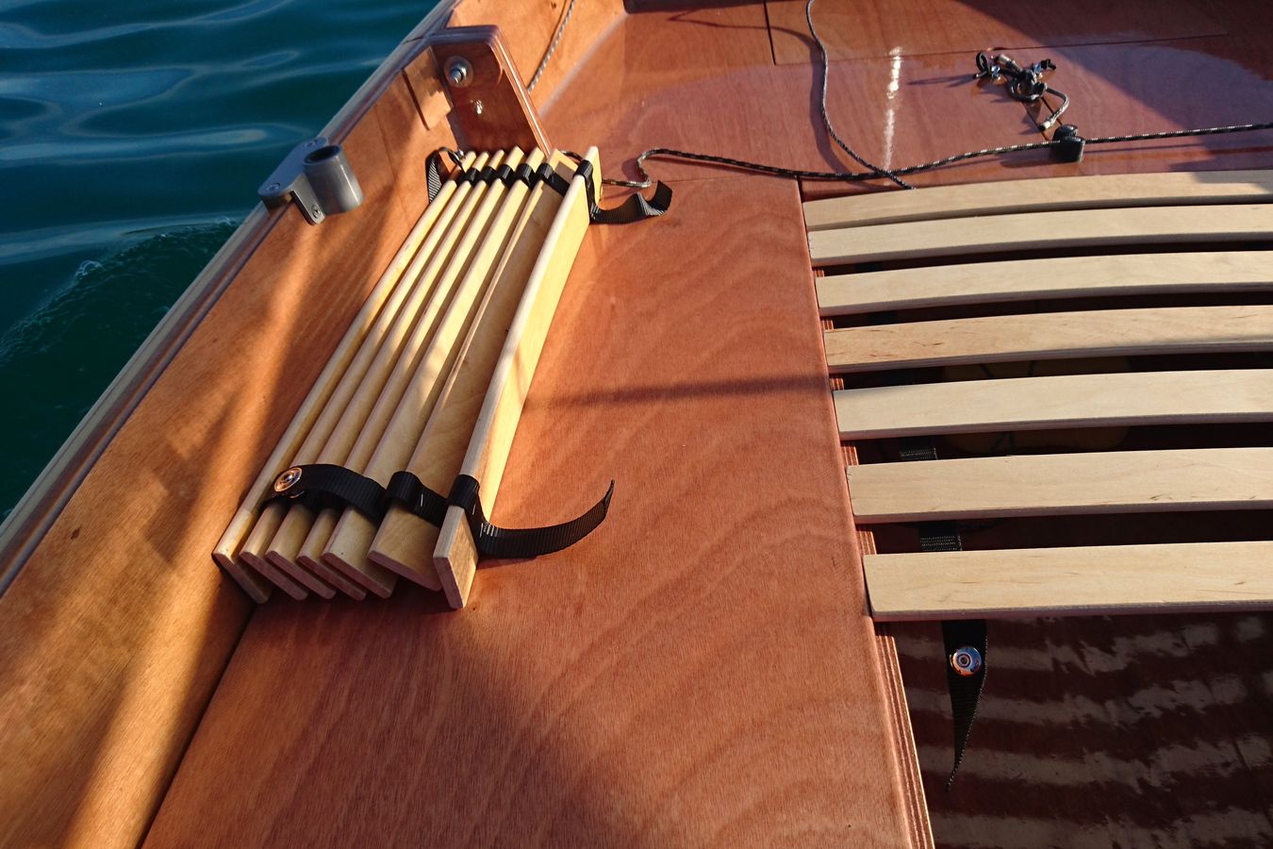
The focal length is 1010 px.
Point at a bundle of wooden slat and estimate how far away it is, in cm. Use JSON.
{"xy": [419, 390], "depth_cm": 92.5}
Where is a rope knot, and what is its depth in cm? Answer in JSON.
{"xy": [1022, 82], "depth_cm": 139.3}
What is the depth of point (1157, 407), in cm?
92.0
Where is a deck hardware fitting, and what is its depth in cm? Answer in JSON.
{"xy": [313, 181], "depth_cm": 100.4}
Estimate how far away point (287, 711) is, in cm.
79.1
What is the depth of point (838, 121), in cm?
139.0
